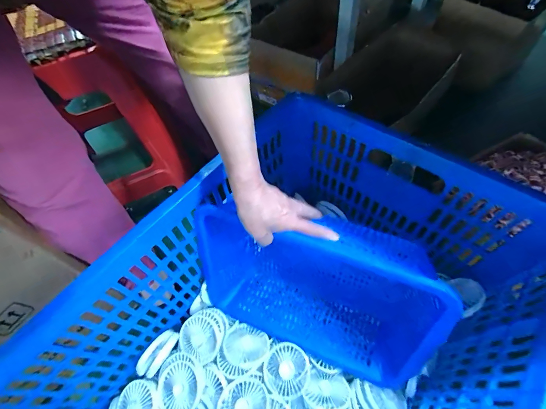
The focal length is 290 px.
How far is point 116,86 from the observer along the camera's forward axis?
0.60 m

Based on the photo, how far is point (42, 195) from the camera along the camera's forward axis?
37.3 cm

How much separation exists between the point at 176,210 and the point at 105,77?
368 millimetres

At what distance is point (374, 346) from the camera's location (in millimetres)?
524

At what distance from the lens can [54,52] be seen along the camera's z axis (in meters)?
0.53

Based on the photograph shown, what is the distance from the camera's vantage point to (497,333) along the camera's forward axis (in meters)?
0.41

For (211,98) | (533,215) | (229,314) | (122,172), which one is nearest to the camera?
(211,98)

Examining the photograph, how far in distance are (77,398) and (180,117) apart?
1.814 ft

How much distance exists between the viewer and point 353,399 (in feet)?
1.68

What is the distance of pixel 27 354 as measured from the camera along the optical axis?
13.07 inches

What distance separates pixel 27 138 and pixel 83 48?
275mm

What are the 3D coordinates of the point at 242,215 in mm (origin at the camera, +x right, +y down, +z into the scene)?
(-38, 13, 361)

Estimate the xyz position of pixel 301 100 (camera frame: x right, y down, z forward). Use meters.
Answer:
(0.051, -0.189, 0.526)

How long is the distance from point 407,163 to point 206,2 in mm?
359

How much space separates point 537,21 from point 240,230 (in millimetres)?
1324

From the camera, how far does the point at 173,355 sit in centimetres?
54.4

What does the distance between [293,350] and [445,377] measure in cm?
25.2

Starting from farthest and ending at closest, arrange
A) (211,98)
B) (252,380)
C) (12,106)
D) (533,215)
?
1. (252,380)
2. (533,215)
3. (12,106)
4. (211,98)

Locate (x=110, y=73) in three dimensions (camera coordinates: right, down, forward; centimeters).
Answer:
(-32.9, -26.6, 58.6)

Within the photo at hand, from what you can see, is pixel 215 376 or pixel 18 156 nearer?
pixel 18 156

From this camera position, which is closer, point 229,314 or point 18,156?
point 18,156

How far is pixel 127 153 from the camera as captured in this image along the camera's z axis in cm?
100.8

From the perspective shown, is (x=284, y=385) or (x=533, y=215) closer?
(x=533, y=215)
